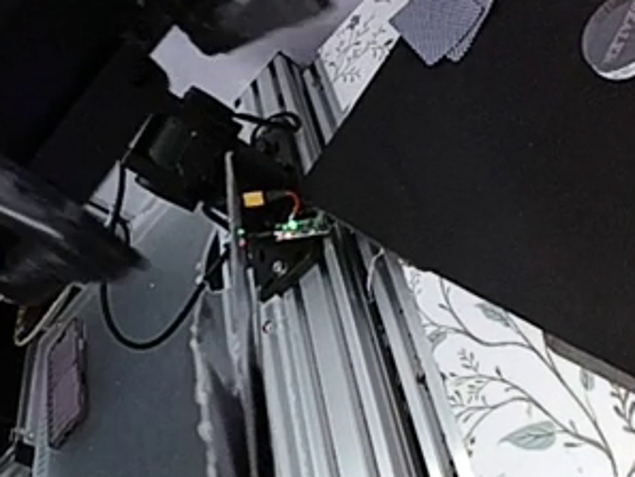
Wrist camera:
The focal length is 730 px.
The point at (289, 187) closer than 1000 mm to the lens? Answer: yep
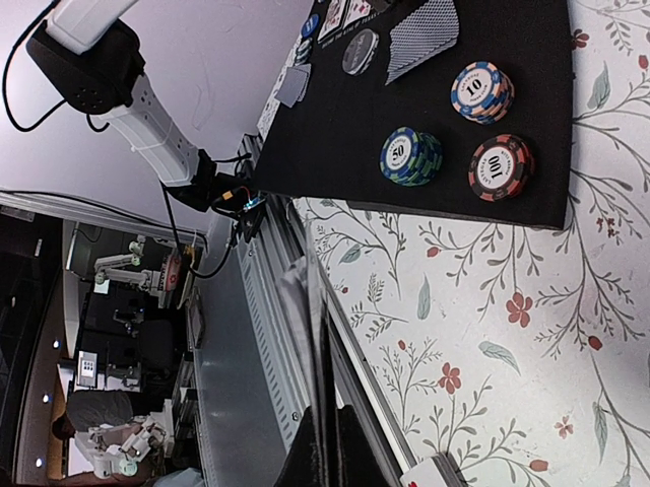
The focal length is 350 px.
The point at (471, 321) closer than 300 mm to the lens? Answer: yep
